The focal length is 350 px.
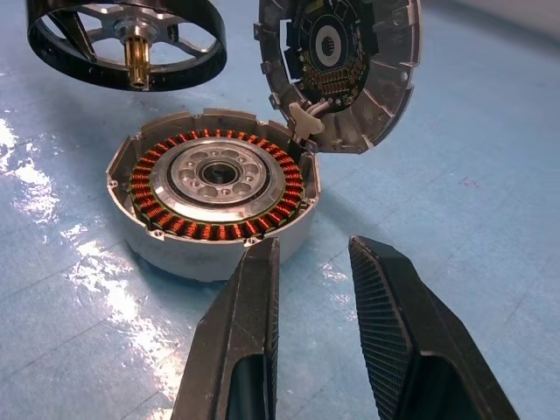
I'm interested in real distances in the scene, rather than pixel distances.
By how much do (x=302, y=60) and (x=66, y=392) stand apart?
6.57 inches

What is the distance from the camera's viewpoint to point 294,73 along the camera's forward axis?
0.174 meters

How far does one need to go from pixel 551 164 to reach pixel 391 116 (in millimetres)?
213

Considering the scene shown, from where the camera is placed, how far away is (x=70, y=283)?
0.148m

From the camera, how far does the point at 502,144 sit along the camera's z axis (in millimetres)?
269

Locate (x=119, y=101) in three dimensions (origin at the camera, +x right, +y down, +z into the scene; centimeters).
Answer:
(-11.2, -7.6, 24.9)

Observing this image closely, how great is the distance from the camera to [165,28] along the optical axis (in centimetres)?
18.2

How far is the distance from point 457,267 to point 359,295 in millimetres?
107

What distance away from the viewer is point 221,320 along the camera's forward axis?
0.067m

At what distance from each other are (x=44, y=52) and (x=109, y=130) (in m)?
0.059

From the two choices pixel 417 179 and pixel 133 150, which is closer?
pixel 133 150

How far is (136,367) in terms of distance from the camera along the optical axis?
128 mm

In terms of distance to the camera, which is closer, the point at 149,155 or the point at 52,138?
the point at 149,155

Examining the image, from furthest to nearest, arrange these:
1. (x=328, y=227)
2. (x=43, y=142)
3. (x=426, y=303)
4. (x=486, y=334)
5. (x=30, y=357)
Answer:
(x=43, y=142) → (x=328, y=227) → (x=486, y=334) → (x=30, y=357) → (x=426, y=303)

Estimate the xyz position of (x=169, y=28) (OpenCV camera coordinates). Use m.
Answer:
(-0.056, -0.095, 0.183)

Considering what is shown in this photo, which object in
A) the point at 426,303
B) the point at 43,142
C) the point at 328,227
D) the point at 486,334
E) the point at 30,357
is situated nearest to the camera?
the point at 426,303

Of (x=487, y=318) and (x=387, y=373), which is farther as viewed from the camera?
(x=487, y=318)

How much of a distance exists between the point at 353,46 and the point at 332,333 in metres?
0.118

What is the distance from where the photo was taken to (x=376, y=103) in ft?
0.435

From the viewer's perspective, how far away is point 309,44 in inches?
6.23

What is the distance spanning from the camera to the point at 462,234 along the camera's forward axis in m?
0.193

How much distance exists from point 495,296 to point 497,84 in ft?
0.929

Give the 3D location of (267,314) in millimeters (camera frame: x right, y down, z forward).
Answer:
(-1, 21, 67)
